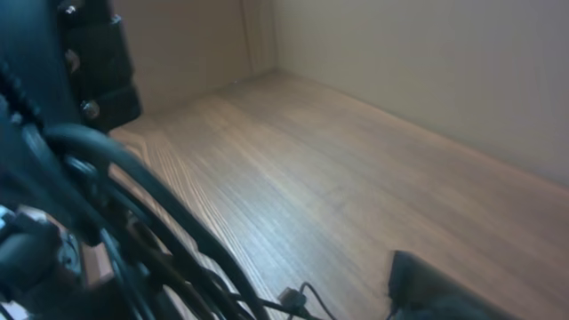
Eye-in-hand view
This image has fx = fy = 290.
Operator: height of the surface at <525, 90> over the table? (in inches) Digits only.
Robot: 6
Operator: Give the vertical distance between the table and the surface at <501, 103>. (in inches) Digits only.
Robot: 4
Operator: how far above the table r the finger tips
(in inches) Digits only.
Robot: 12
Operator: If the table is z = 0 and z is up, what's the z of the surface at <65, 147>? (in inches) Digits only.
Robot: 14
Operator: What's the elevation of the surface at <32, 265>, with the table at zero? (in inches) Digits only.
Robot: 5
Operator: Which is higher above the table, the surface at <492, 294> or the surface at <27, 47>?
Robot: surface at <27, 47>
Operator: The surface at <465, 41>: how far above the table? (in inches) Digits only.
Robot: 8
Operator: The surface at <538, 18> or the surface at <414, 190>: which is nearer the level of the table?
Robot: surface at <414, 190>
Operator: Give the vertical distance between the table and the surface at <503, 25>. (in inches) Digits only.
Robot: 9
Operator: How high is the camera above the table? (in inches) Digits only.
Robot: 16
